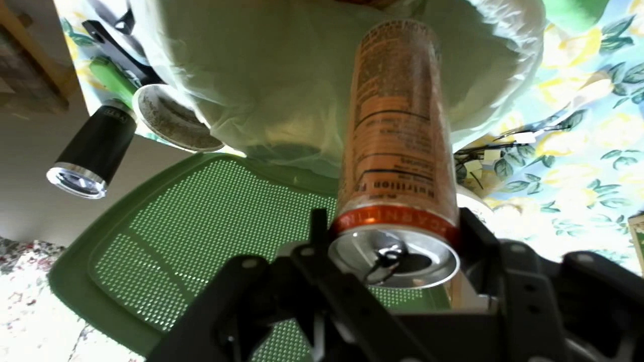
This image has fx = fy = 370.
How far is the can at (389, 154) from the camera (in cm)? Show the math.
Actual size ≈ 4.7 cm
Edges: (343, 154), (452, 154)
Size in the image = 452 - 343 = 109 px
Depth = focal length * actual size / size in the image = 370 * 4.7 / 109 = 16.0 cm
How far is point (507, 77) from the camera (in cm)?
25.5
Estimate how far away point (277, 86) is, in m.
0.340
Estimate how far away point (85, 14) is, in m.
0.521
